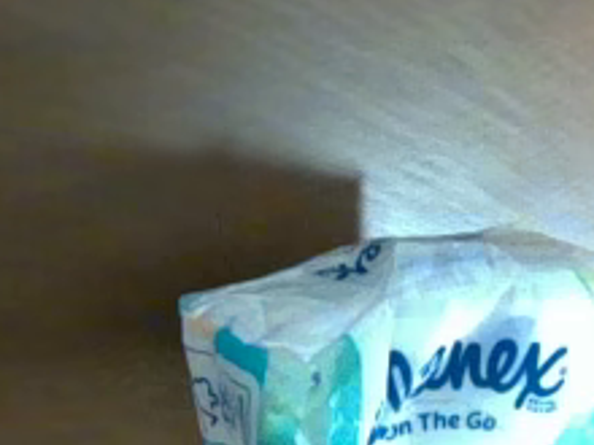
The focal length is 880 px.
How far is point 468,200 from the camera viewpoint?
13.8cm

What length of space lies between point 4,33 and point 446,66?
2.54 inches

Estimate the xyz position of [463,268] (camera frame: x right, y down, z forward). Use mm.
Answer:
(19, 5, 98)

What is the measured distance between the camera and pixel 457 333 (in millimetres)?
96

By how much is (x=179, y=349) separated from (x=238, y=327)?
0.089 ft

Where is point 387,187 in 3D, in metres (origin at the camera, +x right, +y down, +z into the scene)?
(0.013, -0.005, 0.128)

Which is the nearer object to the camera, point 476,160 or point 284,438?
point 284,438

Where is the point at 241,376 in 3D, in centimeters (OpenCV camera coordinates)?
(-0.5, 1.5, 8.6)

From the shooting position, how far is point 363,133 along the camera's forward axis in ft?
0.406

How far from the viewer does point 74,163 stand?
0.100 metres

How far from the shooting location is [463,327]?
3.78 inches

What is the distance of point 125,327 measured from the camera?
107 mm

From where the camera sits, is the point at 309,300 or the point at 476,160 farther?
the point at 476,160

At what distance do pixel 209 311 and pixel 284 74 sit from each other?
0.126 feet

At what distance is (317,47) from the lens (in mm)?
117

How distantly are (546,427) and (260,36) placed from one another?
0.059 metres

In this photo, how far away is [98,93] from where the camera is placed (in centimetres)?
10.1

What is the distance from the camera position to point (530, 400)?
0.329 feet

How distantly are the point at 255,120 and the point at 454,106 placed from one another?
0.116 feet
